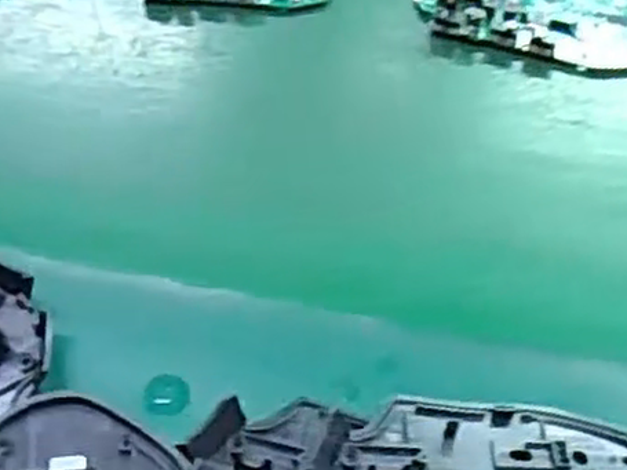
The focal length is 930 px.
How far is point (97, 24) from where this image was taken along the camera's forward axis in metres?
0.425

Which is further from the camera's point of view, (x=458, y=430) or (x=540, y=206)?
(x=540, y=206)

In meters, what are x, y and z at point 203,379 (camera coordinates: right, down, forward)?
(-0.037, 0.048, 0.313)

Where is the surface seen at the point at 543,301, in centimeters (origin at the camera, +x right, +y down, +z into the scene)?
(8.4, 2.4, 34.5)

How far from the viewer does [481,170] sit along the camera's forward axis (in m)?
0.384

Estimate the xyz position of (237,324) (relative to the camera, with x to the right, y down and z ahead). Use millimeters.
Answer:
(-27, 32, 334)

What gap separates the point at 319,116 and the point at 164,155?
6.8 centimetres

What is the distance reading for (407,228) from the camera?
14.70 inches

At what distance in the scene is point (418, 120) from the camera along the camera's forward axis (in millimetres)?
398

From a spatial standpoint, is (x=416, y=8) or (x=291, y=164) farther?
(x=416, y=8)

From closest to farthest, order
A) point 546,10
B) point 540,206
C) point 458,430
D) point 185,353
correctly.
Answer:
point 458,430, point 185,353, point 540,206, point 546,10

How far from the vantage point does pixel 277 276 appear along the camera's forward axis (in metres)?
0.356

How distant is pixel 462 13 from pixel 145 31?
0.142 metres

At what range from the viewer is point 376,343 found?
33.2 centimetres

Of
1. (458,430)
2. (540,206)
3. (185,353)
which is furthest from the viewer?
(540,206)

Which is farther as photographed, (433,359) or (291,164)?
(291,164)

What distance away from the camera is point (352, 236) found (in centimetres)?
36.8

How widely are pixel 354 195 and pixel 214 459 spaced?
135 millimetres

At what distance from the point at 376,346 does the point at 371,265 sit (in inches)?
1.60

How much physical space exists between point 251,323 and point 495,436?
9.5 cm

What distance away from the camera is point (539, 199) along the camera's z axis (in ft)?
1.230

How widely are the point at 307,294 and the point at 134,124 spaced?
0.357ft

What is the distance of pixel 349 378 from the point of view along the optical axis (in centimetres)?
31.5
